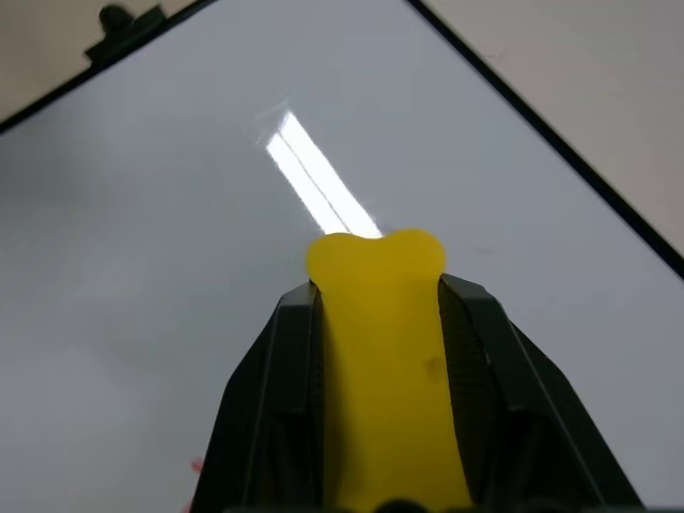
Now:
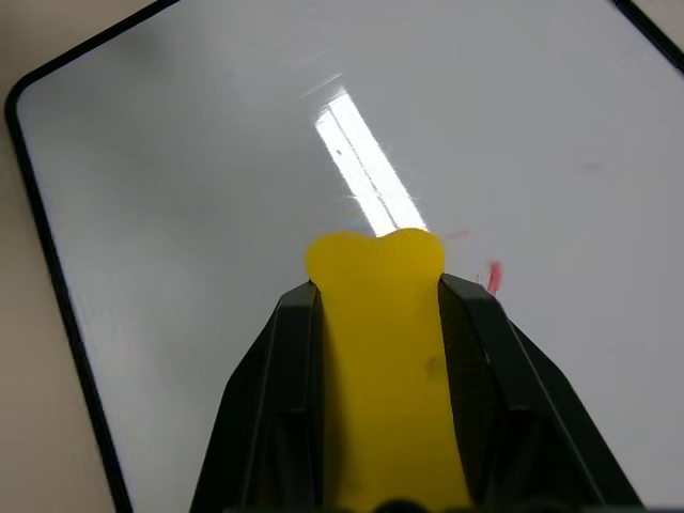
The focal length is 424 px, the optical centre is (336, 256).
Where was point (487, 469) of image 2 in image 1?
on the gripper
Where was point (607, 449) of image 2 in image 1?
on the gripper
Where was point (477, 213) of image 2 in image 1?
hidden
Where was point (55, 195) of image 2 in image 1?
out of view
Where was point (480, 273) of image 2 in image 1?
hidden
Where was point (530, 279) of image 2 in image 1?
hidden
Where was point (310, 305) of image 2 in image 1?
on the gripper
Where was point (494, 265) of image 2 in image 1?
hidden
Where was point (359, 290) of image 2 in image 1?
moved
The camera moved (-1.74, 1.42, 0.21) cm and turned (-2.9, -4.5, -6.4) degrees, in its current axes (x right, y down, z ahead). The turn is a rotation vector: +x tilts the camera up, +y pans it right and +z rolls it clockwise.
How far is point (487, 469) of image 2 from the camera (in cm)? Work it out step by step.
Same point in image 1: it moves with the camera, so can't triangulate
Estimated depth ≈ 6.8 cm
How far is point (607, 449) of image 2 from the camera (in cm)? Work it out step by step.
Same point in image 1: it moves with the camera, so can't triangulate
Estimated depth ≈ 5.8 cm
